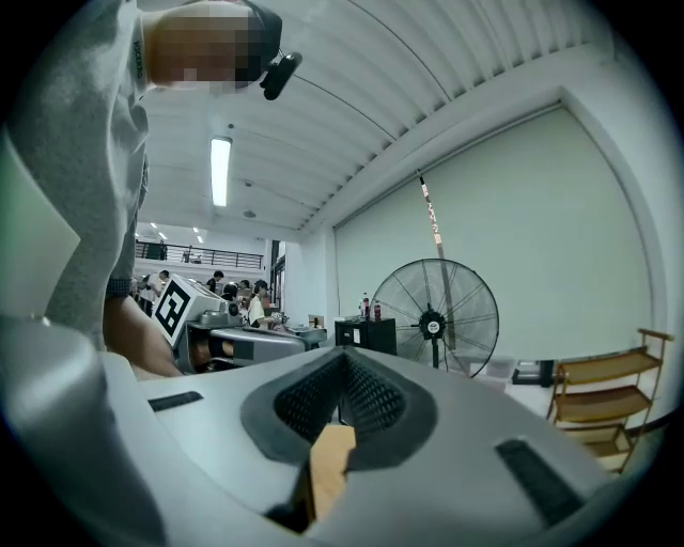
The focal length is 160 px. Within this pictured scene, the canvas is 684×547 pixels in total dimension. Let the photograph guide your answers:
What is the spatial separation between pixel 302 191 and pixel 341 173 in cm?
73.9

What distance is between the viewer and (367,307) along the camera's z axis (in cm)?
131.9

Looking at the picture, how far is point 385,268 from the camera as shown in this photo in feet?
6.376

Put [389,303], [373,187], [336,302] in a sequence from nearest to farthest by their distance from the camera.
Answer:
[389,303] → [373,187] → [336,302]

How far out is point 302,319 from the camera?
3.188 metres

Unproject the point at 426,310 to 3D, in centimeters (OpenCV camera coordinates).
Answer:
(49.5, 24.7, 89.8)

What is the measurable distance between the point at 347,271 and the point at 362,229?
696 mm

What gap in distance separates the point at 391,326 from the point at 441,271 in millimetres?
648

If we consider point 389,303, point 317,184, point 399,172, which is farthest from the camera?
point 317,184

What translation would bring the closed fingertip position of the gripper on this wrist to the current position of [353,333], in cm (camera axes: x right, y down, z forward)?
(7.5, 44.9, 110.0)

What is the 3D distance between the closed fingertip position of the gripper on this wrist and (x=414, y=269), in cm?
94.3

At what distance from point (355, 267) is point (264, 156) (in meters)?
1.964

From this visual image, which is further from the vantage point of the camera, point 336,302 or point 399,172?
point 336,302

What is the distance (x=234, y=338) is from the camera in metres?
0.143

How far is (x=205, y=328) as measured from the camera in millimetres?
144

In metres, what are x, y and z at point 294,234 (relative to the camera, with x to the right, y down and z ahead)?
(-1.140, -0.794, 3.571)

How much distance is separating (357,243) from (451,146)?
5.507 ft

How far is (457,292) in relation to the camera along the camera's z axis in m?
0.767

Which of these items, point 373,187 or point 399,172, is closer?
point 399,172

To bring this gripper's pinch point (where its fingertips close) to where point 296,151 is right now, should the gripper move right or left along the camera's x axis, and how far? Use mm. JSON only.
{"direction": "left", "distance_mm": 571}

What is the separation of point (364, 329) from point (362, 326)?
29mm

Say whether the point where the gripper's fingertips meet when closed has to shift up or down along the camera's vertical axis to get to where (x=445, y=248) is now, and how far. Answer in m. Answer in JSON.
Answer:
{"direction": "up", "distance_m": 0.247}

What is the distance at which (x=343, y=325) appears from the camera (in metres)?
1.311

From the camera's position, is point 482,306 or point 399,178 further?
point 399,178

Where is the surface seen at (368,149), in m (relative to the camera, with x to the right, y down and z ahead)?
(0.279, -1.416, 1.644)

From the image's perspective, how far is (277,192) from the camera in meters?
2.403

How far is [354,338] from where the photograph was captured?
1193 mm
